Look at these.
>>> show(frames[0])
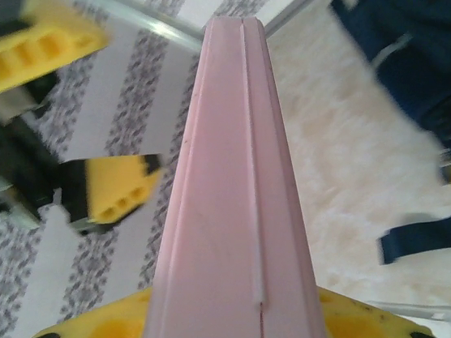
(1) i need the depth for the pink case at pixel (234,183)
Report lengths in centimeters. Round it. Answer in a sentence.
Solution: It's roughly 7 cm from the lens.
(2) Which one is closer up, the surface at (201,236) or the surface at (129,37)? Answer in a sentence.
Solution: The closer one is the surface at (201,236).
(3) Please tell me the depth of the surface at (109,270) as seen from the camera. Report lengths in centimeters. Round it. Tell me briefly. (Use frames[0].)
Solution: 64 cm, roughly.
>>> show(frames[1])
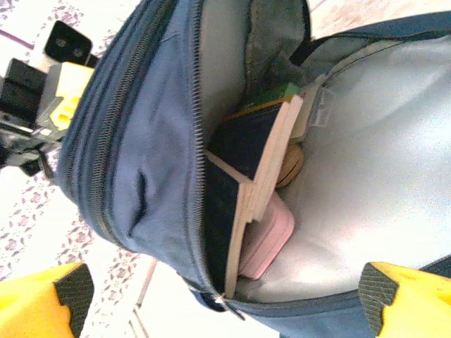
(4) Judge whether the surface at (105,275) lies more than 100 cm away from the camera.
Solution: no
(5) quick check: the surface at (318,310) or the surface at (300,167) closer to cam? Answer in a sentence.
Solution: The nearer one is the surface at (318,310).
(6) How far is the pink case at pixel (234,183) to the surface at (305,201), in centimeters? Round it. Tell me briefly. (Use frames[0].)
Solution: ~37 cm
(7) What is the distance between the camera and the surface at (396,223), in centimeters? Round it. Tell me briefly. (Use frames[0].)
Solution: 30 cm, roughly.
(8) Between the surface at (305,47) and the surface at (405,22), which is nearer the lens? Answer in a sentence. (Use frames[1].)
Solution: The closer one is the surface at (405,22).
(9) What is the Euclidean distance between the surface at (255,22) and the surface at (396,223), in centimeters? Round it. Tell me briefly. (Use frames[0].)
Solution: 24 cm
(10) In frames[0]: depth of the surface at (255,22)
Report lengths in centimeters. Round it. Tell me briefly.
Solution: 16 cm or so.
